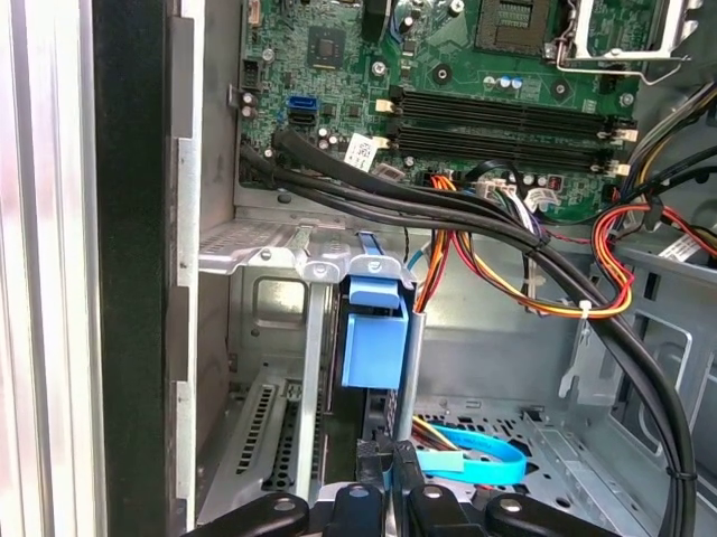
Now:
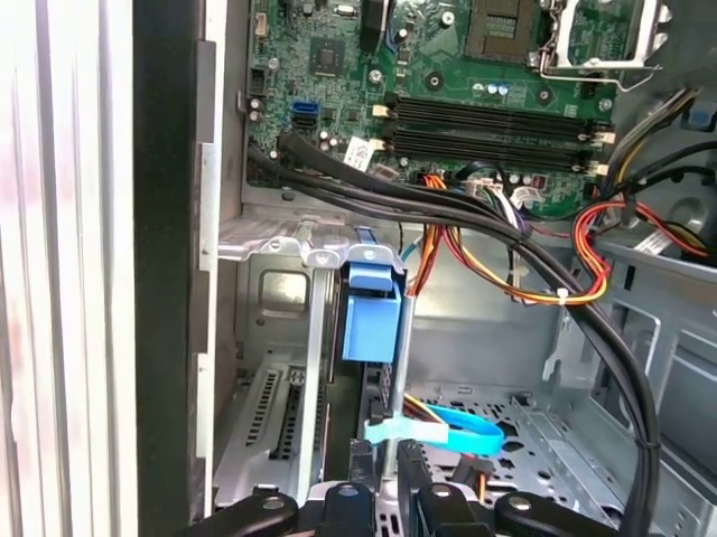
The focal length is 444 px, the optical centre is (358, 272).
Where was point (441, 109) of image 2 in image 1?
[450, 104]
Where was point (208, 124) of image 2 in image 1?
[186, 116]
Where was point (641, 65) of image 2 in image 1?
[667, 56]
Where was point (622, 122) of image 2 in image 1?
[644, 119]
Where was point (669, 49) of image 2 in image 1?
[699, 38]
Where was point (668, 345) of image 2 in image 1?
[701, 362]
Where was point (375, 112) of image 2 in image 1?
[379, 107]
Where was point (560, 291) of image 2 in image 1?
[583, 303]
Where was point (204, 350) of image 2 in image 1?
[184, 376]
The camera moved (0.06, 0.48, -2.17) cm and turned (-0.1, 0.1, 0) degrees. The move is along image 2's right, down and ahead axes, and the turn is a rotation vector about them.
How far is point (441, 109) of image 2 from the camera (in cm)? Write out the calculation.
Match in image 1: (450, 104)
Lens distortion: small
Without the rotation = (450, 104) rotated by (0.1, -0.1, 0) degrees = (449, 103)
Parallax in x = 449 - 441 = 8 px, too small to triangulate
Depth ≈ 28.9 cm
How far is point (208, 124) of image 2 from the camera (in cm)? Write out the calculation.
Match in image 1: (186, 116)
Lens distortion: small
Without the rotation = (186, 116) rotated by (0.1, -0.1, 0) degrees = (185, 115)
Parallax in x = 185 - 208 = -23 px
Pixels from centre = 185 - 358 = -173 px
Depth = (focal length · move right - pixels from centre · move ahead) / parallax = (444 · 0.06 - (-173) · (-2.17)) / (-23) = (26.64 - 375.41) / (-23) = -348.77 / (-23) = 15.2 cm
